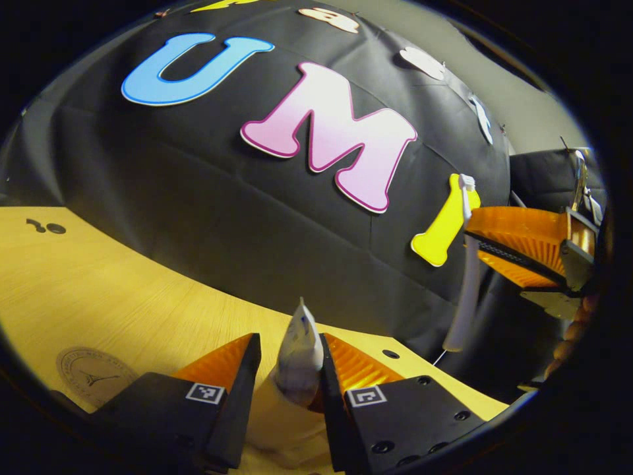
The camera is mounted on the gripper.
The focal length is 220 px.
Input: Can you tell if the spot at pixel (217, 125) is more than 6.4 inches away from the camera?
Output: Yes.
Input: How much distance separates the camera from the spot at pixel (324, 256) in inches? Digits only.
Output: 18.6
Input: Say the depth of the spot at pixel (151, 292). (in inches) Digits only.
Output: 10.4
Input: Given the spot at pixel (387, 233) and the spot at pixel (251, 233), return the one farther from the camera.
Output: spot at pixel (387, 233)
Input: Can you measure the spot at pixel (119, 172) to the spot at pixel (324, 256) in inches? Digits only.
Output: 20.7
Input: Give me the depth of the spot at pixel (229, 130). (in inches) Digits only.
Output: 13.3
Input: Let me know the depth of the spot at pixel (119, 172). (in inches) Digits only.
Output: 11.4
